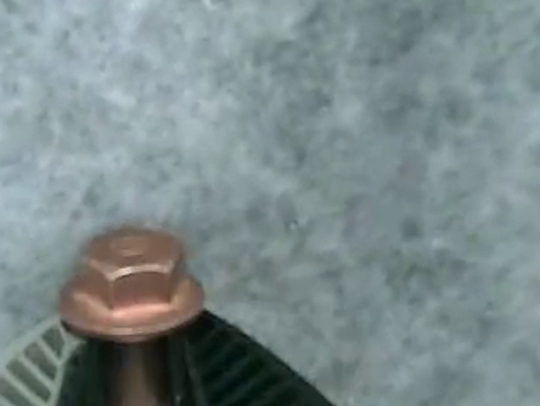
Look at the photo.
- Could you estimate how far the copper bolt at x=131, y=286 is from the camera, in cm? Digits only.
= 10.6
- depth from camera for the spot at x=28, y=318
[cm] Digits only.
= 11.5
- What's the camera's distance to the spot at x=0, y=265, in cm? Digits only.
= 11.1
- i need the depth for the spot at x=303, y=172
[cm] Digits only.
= 12.5
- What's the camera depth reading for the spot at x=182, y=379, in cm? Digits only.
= 11.3
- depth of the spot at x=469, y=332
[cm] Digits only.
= 14.6
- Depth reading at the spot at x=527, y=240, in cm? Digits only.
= 14.5
